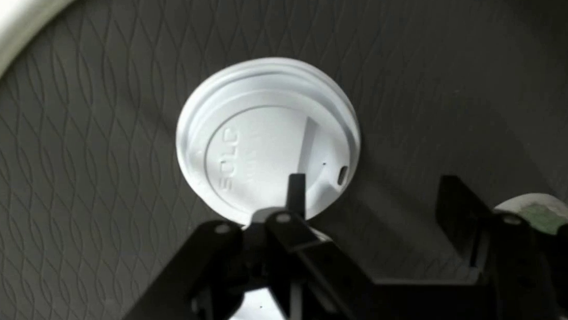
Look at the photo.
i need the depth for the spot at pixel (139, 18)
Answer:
approximately 162mm
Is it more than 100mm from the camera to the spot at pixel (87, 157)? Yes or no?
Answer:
yes
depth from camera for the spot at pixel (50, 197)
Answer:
approximately 207mm
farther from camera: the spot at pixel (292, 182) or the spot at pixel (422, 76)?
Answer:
the spot at pixel (422, 76)
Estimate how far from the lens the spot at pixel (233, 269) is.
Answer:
approximately 113mm
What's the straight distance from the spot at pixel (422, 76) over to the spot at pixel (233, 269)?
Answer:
approximately 128mm
